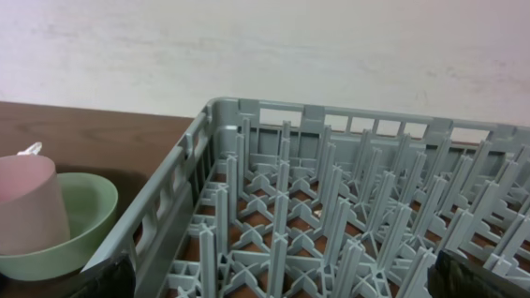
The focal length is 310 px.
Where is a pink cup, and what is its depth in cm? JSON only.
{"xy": [24, 228], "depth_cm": 24.2}
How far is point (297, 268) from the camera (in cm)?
29.1
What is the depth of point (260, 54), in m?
0.554
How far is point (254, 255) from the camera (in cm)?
29.7
